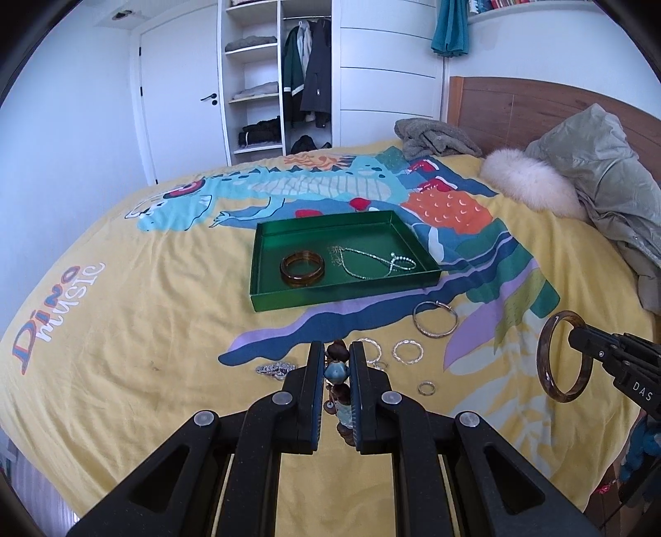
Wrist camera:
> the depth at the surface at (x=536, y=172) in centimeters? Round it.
41 cm
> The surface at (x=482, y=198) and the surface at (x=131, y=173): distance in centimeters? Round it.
269 cm
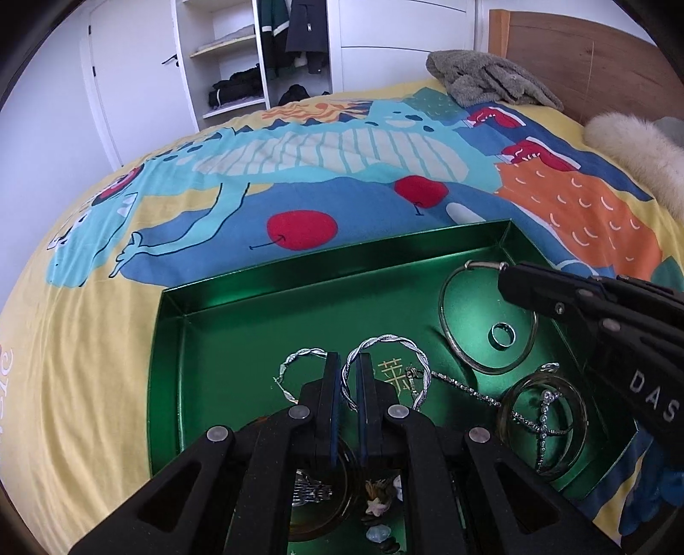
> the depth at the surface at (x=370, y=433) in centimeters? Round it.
7 cm
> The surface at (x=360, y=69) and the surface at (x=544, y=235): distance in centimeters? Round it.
122 cm
